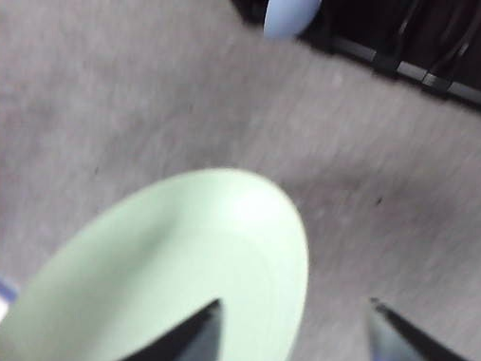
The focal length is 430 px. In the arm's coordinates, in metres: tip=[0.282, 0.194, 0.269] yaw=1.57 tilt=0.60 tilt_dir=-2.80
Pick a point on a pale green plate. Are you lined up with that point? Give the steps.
Pale green plate: pixel (204, 237)
Where the gripper would land if it went straight down: (364, 310)
Gap right in the image ≈ -0.096 m
Gap up in the image ≈ 0.048 m
Image right, in the arm's axes = (cos(yaw), sin(yaw)) = (cos(1.57), sin(1.57)) = (0.001, 1.000)
Image up, in the arm's axes = (-sin(yaw), cos(yaw)) = (-1.000, 0.001)
Move = gap right · image right + gap up · image up = -0.096 · (0.001, 1.000) + 0.048 · (-1.000, 0.001) = (-0.048, -0.096) m
Goal = tip + move = (0.282, 0.194) + (-0.048, -0.096) = (0.234, 0.098) m
Length of the move = √((-0.048)² + (-0.096)²) = 0.107 m
Lined up (within 0.02 m)? 0.107 ≥ 0.02, so no
